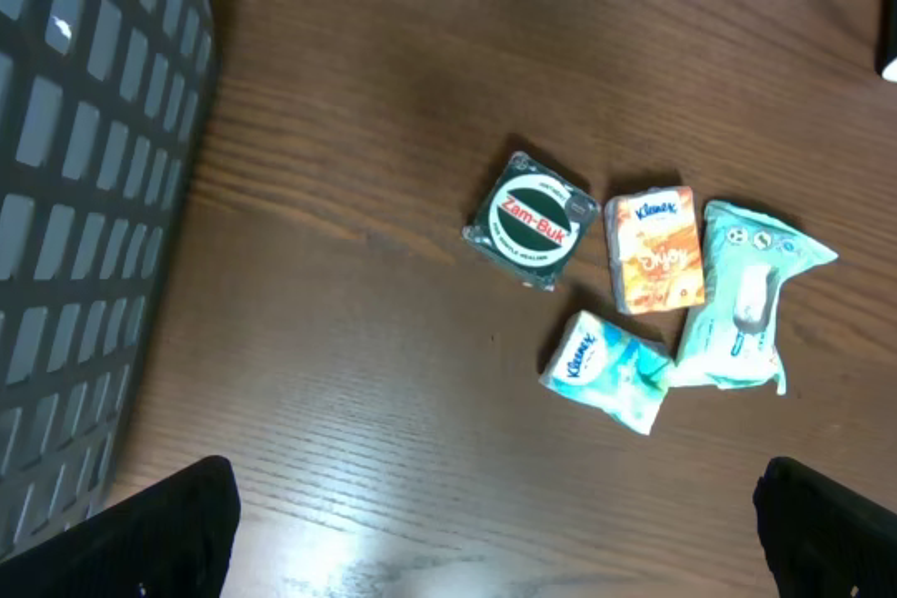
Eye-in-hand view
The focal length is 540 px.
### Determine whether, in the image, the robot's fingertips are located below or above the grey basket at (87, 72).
Below

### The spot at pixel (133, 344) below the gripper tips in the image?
No

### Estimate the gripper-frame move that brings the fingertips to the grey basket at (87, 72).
Left 13.6 cm; up 6.2 cm; forward 12.5 cm

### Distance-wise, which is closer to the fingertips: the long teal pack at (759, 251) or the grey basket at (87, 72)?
The grey basket

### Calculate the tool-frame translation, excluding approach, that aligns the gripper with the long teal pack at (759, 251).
Right 16.7 cm; down 4.8 cm

